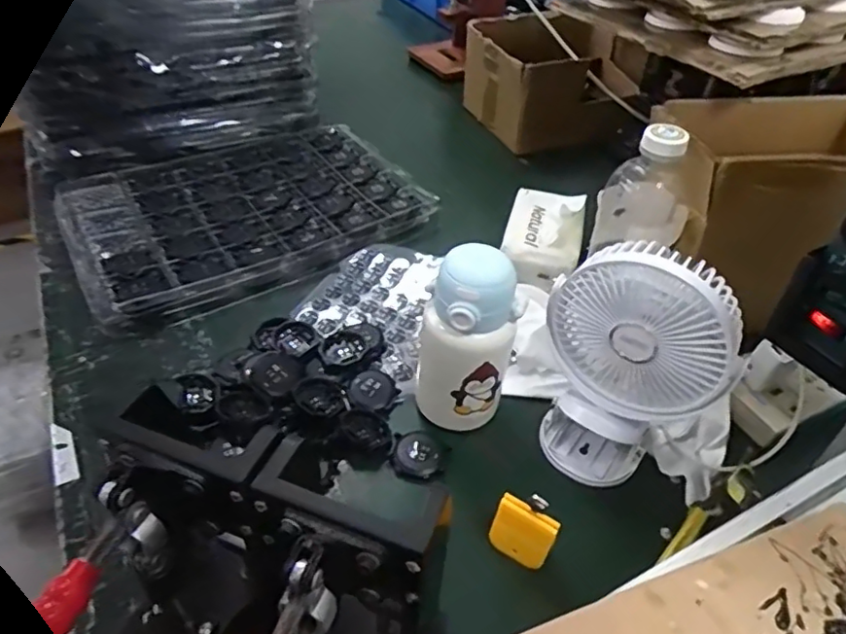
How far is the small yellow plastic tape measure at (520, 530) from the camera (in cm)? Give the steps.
Edges: (493, 516), (551, 549)
Real size ~ 5.2 cm
Apparent size = sqrt((551 - 493)**2 + (549 - 516)**2) = 67 px
Focal length ~ 600 px
Distance = focal length * real size / apparent size = 600 * 5.2 / 67 = 46.6 cm
